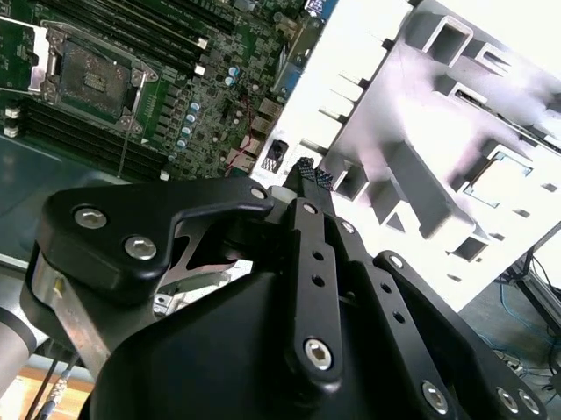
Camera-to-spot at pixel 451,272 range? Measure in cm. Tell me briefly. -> Roughly 46.9 cm.
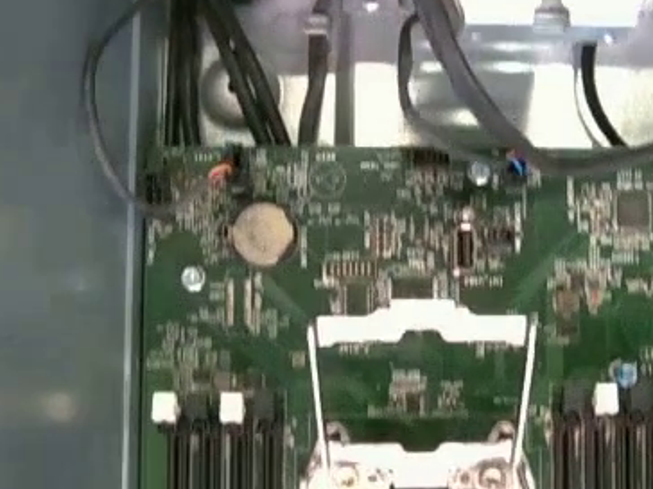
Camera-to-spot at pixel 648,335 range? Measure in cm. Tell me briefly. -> Roughly 22.3 cm.
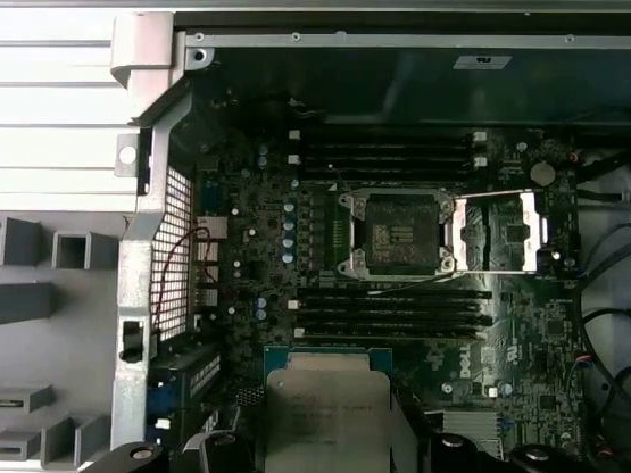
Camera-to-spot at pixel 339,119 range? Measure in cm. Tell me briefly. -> Roughly 37.2 cm.
